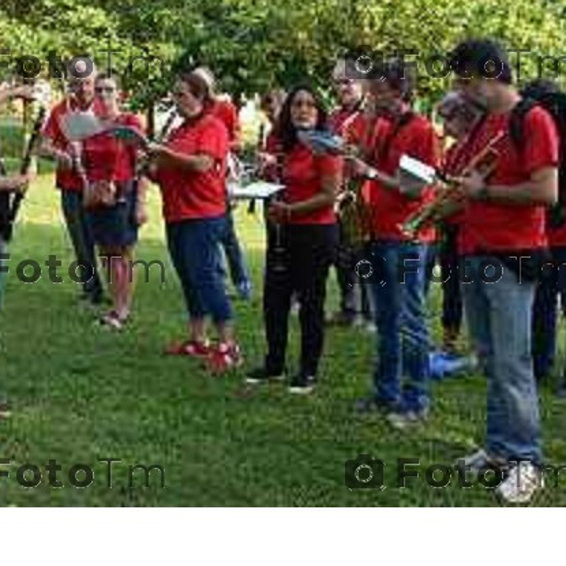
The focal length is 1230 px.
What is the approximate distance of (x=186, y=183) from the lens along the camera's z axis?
280 inches

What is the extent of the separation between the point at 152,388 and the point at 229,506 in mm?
2017

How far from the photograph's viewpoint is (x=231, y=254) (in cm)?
977

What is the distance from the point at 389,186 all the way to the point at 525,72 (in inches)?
574

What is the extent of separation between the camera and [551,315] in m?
7.14

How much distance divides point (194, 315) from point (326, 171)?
62.4 inches

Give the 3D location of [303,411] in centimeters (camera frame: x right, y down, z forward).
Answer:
(11, 67, 646)

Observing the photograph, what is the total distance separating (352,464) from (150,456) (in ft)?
3.04

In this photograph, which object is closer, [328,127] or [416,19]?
[328,127]

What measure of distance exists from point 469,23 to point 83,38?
774cm

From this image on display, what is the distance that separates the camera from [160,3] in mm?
22071

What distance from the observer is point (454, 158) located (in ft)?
17.4

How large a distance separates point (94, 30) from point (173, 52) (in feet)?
6.63

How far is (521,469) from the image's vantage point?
17.1 ft

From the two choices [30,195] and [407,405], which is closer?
[407,405]

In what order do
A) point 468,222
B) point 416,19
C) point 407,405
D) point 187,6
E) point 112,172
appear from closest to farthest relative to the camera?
point 468,222
point 407,405
point 112,172
point 416,19
point 187,6

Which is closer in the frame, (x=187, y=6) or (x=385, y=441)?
(x=385, y=441)

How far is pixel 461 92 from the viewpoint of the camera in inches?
219

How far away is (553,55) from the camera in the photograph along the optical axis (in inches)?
810

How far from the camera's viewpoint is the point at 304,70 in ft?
56.5

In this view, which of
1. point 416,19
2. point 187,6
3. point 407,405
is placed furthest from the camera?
point 187,6

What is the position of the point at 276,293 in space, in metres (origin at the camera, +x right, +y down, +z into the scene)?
(-0.04, 0.06, 6.94)

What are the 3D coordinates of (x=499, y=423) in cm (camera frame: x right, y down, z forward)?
(96, 62, 545)
